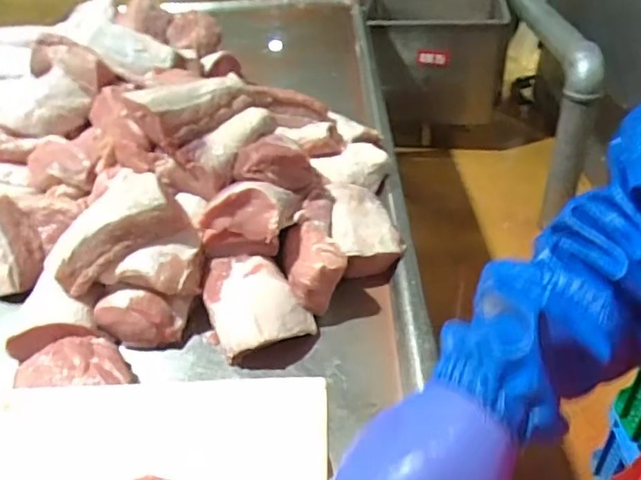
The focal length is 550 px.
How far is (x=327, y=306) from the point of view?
2.397ft

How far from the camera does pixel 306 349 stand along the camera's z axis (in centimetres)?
69.2

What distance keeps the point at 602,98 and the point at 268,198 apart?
1.497m

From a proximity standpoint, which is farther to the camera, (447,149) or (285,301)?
(447,149)

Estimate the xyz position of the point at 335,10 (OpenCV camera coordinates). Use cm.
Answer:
(6.2, -96.3, 230.1)

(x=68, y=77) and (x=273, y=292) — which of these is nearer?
(x=273, y=292)

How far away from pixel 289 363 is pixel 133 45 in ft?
2.510

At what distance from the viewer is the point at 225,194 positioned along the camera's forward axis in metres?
0.761

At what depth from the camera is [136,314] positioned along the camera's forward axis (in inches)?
27.13

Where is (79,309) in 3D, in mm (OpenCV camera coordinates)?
(-304, 88, 695)

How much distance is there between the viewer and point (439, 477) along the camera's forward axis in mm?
272

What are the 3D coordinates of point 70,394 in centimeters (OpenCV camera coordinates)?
(-21.9, 13.6, 48.2)

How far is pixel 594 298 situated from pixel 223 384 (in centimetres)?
31.2

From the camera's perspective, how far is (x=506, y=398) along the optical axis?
0.901ft

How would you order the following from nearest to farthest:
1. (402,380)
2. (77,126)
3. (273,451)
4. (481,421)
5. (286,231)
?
(481,421)
(273,451)
(402,380)
(286,231)
(77,126)

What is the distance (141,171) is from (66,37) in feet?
1.587

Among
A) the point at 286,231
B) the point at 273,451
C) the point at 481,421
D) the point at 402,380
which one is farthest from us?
the point at 286,231

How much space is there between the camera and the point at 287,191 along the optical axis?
796 millimetres

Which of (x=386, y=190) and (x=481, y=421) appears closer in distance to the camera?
(x=481, y=421)

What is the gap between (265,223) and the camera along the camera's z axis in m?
0.723

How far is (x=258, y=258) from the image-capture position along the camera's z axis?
2.447 feet

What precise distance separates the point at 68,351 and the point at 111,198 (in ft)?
0.747

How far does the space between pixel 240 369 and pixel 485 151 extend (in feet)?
7.262
